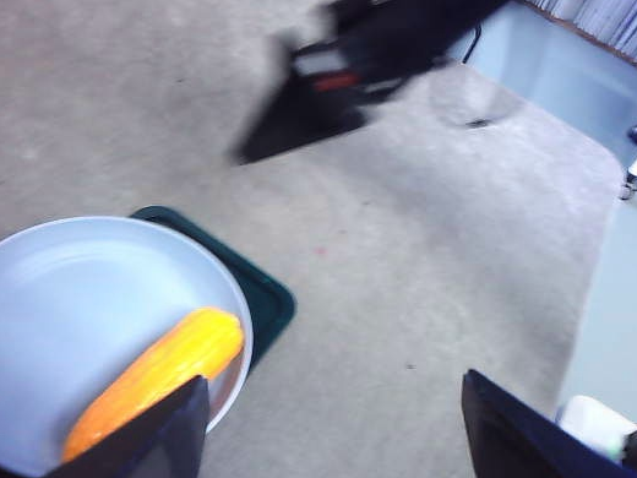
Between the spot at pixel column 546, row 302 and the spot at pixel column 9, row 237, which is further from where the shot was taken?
the spot at pixel column 546, row 302
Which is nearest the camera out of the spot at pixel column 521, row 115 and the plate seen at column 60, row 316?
the plate seen at column 60, row 316
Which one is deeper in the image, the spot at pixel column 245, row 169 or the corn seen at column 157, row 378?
the spot at pixel column 245, row 169
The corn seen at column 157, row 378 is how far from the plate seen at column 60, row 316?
10.6 centimetres
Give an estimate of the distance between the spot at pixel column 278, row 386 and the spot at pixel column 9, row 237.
22.7 centimetres
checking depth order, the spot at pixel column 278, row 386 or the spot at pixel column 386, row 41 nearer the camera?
the spot at pixel column 386, row 41
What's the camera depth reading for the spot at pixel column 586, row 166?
76.8 centimetres
